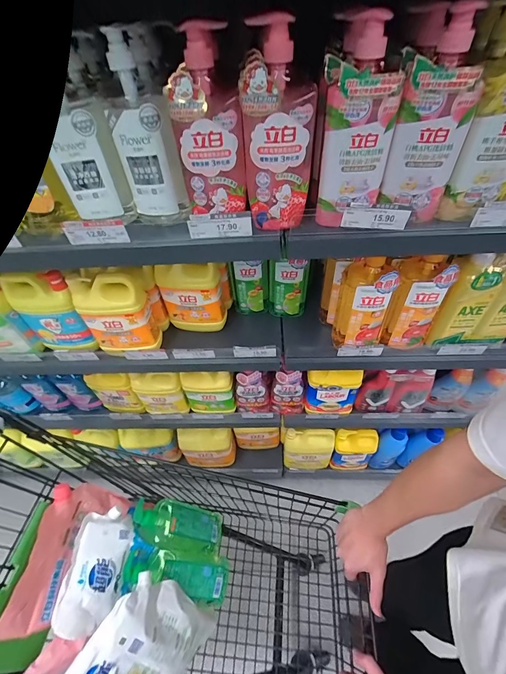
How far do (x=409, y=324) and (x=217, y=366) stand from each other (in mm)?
455

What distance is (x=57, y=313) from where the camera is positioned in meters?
0.68

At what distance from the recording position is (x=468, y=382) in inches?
33.85

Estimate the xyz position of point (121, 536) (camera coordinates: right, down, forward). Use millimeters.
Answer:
(-294, 446, 676)

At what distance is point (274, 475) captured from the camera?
123.0cm

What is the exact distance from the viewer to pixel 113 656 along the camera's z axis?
52.2 cm

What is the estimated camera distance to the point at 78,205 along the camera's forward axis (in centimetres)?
51.4

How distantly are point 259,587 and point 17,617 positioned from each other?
0.50 metres

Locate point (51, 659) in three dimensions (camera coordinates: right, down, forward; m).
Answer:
(-0.387, 0.620, 0.582)

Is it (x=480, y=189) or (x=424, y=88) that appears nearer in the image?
(x=424, y=88)

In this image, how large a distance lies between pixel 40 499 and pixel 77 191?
637mm

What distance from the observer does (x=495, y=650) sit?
366mm

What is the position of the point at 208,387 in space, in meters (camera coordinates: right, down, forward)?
(-0.128, 0.148, 0.878)

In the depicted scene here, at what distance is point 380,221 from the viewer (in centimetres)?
47.2

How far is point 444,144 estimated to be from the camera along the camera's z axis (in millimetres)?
403

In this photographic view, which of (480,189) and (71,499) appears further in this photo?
(71,499)

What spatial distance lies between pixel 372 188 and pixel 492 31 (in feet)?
0.79

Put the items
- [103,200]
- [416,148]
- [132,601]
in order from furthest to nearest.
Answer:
[132,601] > [103,200] > [416,148]

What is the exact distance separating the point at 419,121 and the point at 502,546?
0.61 meters

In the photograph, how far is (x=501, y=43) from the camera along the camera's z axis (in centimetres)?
41.7

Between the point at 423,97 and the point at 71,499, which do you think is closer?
the point at 423,97

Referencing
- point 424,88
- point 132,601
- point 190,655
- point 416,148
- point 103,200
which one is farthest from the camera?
point 190,655

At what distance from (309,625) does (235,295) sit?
31.29 inches
